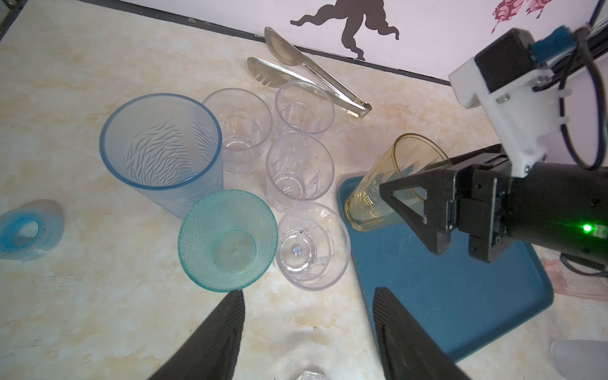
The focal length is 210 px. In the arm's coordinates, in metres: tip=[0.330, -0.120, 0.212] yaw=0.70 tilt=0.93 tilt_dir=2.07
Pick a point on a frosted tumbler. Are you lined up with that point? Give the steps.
Frosted tumbler: at (161, 135)
Spot straight below the gripper: (265, 294)
Offset right in the image ≈ -0.120 m
Offset up in the image ≈ 0.135 m
Image right, in the arm's axes = (cos(yaw), sin(yaw)) = (cos(0.70), sin(0.70)) = (0.765, 0.644)
Image up, in the arm's axes = (-sin(yaw), cos(yaw)) = (-0.644, 0.765)
Move = offset right · image right + offset up · image up = -0.120 · (0.765, 0.644) + 0.135 · (-0.644, 0.765) = (-0.179, 0.026) m
Goal = tip + move = (0.330, -0.120) + (-0.179, 0.026) = (0.151, -0.094) m
Distance to move = √((-0.179)² + 0.026²) = 0.181 m
Lined up (within 0.02 m)? 0.181 ≥ 0.02, so no
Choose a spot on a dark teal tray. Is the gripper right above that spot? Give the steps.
Dark teal tray: at (469, 300)
Spot straight below the gripper: (265, 294)
Offset right in the image ≈ 0.325 m
Offset up in the image ≈ -0.012 m
Image right, in the arm's axes = (cos(yaw), sin(yaw)) = (cos(0.70), sin(0.70)) = (0.765, 0.644)
Image up, in the arm's axes = (-sin(yaw), cos(yaw)) = (-0.644, 0.765)
Move = offset right · image right + offset up · image up = 0.325 · (0.765, 0.644) + (-0.012) · (-0.644, 0.765) = (0.256, 0.200) m
Goal = tip + move = (0.330, -0.120) + (0.256, 0.200) = (0.586, 0.080) m
Distance to move = √(0.256² + 0.200²) = 0.325 m
Lined up (within 0.02 m)? 0.325 ≥ 0.02, so no
